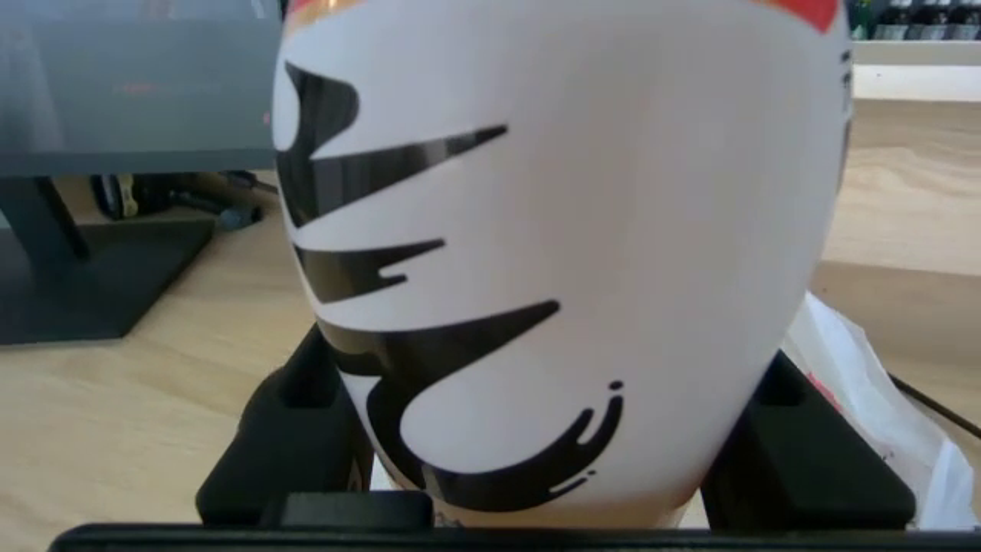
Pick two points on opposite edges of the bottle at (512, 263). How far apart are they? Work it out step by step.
Actual size: about 6.8 cm
Opposite edges: (298, 263), (816, 263)
Size in the image = 816 - 298 = 518 px
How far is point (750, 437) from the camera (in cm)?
7.6
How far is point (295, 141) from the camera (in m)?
0.060
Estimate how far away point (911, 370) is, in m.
0.354
